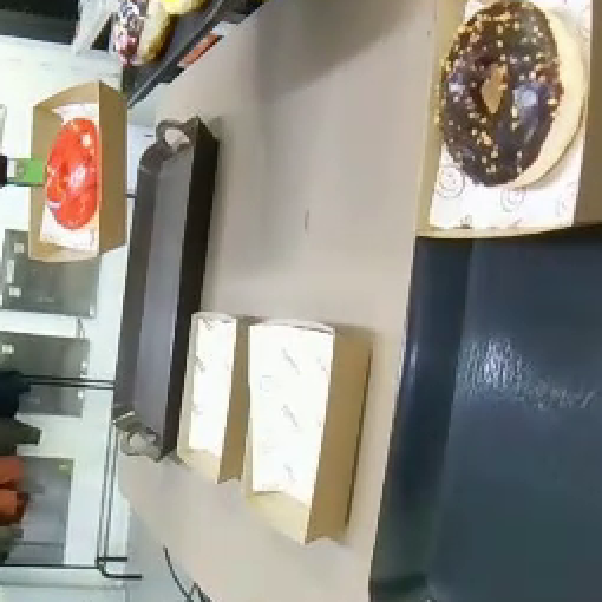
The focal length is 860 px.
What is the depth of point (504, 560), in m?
0.40
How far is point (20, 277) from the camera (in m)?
4.32
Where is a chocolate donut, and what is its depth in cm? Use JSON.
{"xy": [515, 72], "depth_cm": 34.7}
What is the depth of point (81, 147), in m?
0.66
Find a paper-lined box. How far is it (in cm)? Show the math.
Location: (305, 367)
Endpoints: (302, 541), (310, 324)
Span in the image = √((310 - 302)² + (541 - 324)²) = 217 px
Physical span ≈ 15.5 cm
Distance from the camera = focal length · physical span / span in the image = 860 · 15.5 / 217 = 61.4 cm
